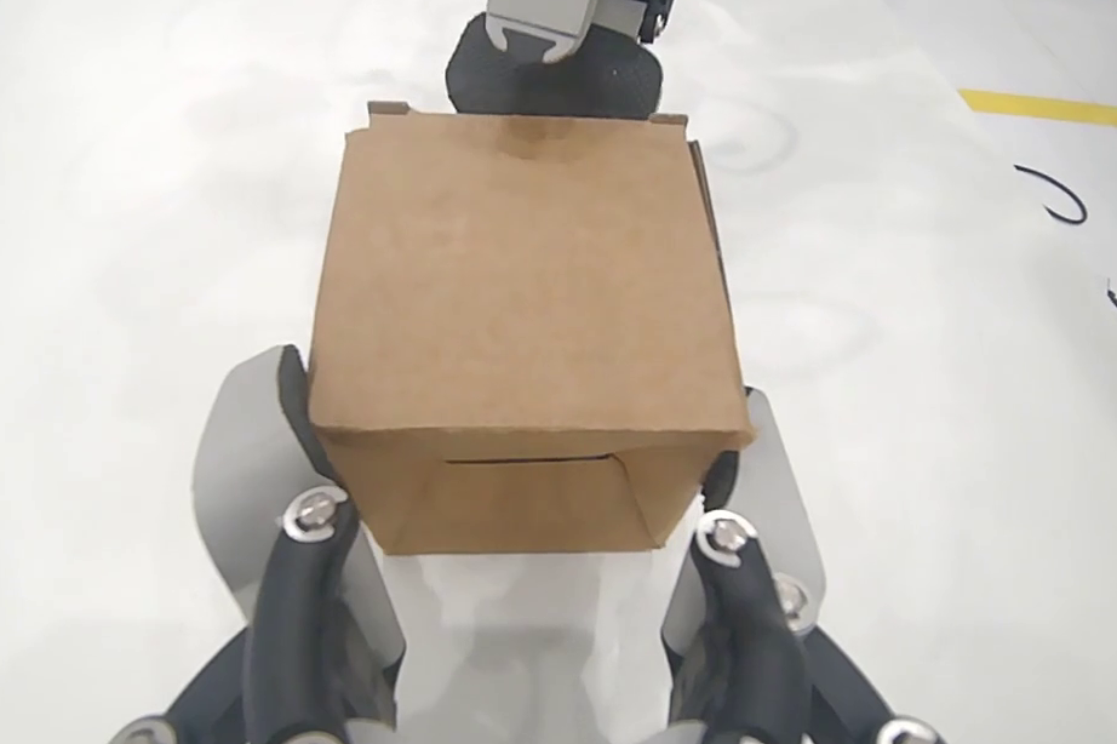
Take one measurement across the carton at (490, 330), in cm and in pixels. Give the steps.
Real size ≈ 7.9 cm
Edges: (313, 330), (733, 330)
Size in pixels = 733 − 313 = 420 px
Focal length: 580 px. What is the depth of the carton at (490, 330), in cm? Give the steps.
Depth = focal length × real size / size in pixels = 580 × 7.9 / 420 = 10.9 cm
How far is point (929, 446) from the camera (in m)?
0.200
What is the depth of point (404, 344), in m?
0.105
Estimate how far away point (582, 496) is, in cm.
12.6
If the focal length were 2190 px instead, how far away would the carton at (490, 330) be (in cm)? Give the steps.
Depth = focal length × real size / size in pixels = 2190 × 7.9 / 420 = 41.2 cm
